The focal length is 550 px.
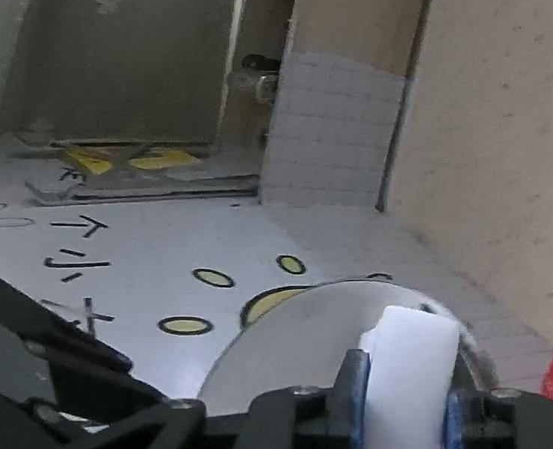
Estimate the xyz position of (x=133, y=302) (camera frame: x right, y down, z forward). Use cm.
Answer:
(-9.4, 4.9, 35.0)

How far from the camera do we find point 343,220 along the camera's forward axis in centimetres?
55.6

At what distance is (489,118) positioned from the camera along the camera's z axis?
1.420 feet

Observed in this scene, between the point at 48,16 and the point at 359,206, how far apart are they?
45.5cm

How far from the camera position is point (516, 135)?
0.402m

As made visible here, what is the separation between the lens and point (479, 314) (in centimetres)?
39.6

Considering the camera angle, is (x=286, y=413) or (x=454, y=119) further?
(x=454, y=119)

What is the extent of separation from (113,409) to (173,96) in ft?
1.925

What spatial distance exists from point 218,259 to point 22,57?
0.420 meters

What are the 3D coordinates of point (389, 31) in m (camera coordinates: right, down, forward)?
(0.111, -0.202, 0.544)

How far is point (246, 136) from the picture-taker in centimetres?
77.7

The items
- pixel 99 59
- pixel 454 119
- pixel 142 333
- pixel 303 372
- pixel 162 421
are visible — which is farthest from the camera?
pixel 99 59

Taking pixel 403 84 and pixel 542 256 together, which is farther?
pixel 403 84

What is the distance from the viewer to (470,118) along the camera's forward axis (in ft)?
1.503

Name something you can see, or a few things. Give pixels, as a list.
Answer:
- white rectangular foam sponge (407, 388)

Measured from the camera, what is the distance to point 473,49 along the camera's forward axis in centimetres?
45.5

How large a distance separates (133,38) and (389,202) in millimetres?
388

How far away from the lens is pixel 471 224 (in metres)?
0.454
